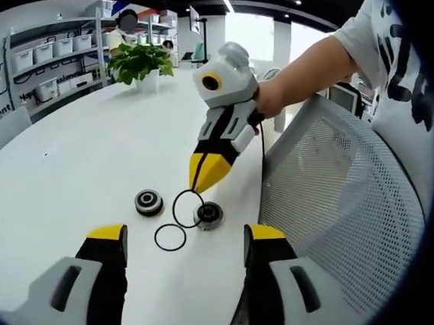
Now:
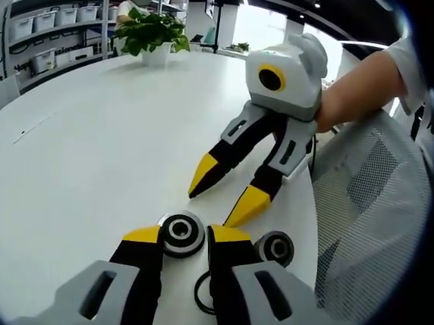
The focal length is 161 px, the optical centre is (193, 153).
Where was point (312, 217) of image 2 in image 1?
[254, 196]
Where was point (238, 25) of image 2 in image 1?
[228, 35]
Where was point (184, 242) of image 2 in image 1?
[148, 204]
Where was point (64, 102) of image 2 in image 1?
[74, 130]
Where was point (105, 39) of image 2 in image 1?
[103, 64]
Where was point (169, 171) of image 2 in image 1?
[148, 171]
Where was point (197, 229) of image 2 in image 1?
[156, 198]
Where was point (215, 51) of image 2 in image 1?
hidden
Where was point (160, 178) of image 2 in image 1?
[142, 175]
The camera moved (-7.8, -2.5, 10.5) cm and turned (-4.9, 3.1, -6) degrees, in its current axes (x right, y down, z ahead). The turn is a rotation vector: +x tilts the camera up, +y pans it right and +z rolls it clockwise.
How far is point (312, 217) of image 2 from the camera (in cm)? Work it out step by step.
In image 1: (254, 196)
Lens distortion: too large to triangulate
Depth by eye: about 16.1 cm
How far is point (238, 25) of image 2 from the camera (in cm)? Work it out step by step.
In image 1: (228, 35)
Lens distortion: too large to triangulate
Depth by eye: about 366.9 cm
